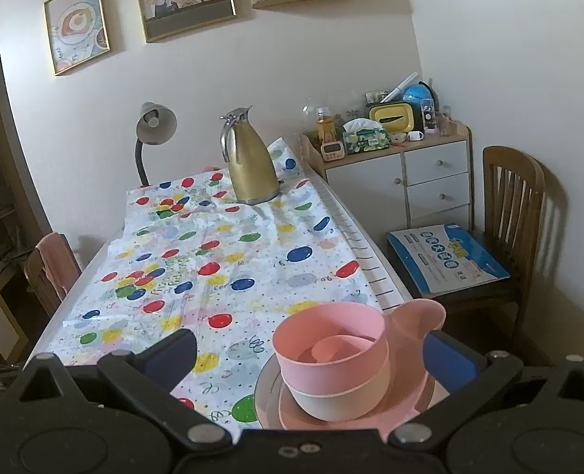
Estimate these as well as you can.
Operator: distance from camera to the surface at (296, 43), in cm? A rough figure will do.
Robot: About 130 cm from the camera.
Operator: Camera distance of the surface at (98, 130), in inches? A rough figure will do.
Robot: It's roughly 51 in from the lens.
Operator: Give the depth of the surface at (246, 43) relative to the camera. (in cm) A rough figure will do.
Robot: I'd estimate 127 cm.
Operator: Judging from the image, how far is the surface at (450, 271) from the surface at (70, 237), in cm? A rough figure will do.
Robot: approx 164 cm
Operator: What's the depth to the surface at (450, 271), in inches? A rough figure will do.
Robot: Close to 40 in.
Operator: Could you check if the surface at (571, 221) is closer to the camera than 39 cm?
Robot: No
